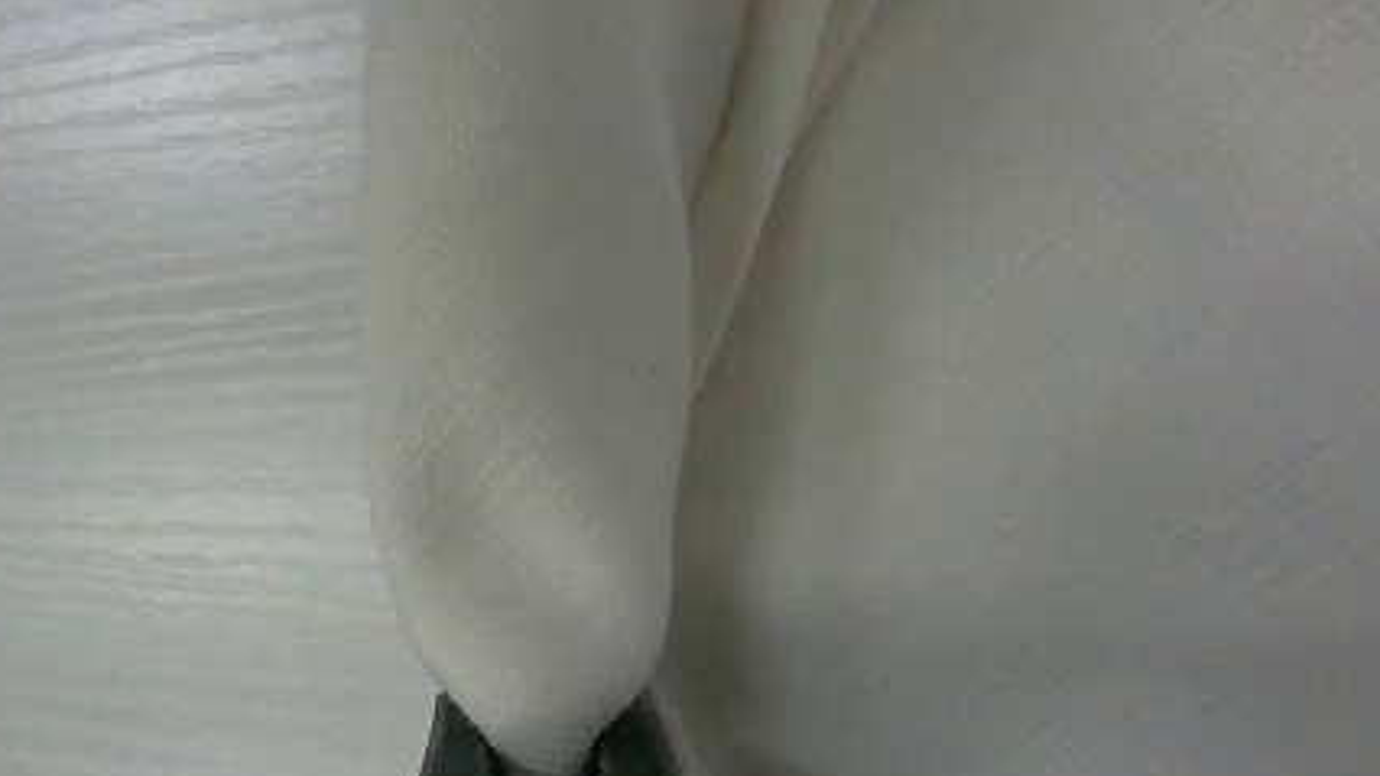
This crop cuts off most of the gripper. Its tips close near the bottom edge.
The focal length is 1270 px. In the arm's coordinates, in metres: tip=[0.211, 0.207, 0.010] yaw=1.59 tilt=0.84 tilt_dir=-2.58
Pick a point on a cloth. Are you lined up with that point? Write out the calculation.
Cloth: at (991, 258)
Where the gripper would land if lowered vertically: (592, 725)
Error right in the picture: about 0.046 m
Error up in the picture: about 0.055 m
Picture right, in the arm's axes = (cos(yaw), sin(yaw)) = (cos(1.59), sin(1.59)) = (-0.019, 1.000)
Picture up, in the arm's axes = (-sin(yaw), cos(yaw)) = (-1.000, -0.019)
Move = error right * picture right + error up * picture up = 0.046 * (-0.019, 1.000) + 0.055 * (-1.000, -0.019) = (-0.056, 0.045) m
Goal = tip + move = (0.211, 0.207) + (-0.056, 0.045) = (0.155, 0.252) m
Distance to move = sqrt((-0.056)^2 + 0.045^2) = 0.072 m
Lined up (within 0.02 m)? 0.072 >= 0.02, so no
